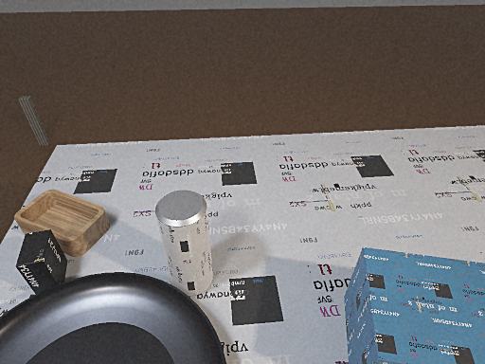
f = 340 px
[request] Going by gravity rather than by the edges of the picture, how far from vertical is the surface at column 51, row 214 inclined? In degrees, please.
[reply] 89
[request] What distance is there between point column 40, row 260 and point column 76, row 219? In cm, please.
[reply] 13
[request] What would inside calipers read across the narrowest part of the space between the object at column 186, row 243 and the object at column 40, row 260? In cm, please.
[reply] 13
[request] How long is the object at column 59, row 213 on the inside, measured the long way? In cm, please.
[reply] 10
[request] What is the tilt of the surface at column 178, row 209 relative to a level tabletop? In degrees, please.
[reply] 0
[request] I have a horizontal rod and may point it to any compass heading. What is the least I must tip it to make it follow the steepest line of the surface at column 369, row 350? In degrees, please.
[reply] 90
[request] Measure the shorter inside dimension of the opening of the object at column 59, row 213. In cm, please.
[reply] 6
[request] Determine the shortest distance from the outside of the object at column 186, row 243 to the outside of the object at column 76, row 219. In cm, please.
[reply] 13
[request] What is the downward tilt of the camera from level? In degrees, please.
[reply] 41
